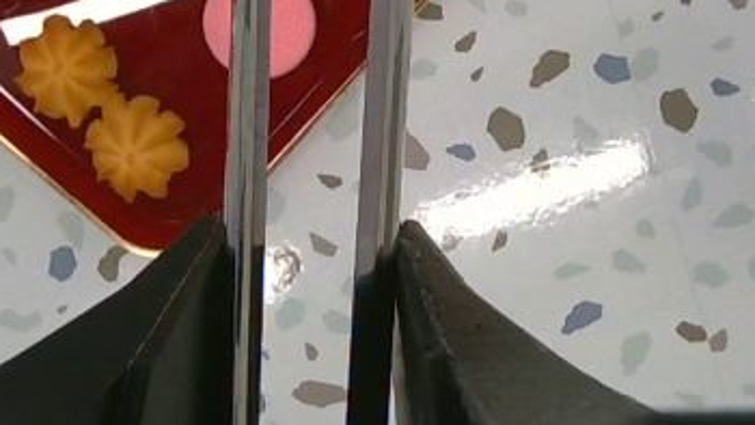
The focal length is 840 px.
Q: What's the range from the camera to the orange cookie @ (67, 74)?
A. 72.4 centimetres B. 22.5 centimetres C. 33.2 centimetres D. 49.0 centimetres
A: C
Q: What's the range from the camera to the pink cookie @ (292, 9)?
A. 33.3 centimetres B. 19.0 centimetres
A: A
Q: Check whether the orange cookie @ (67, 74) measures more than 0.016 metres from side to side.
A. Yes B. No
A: A
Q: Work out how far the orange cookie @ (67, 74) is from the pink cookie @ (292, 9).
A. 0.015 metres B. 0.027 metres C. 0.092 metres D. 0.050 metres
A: C
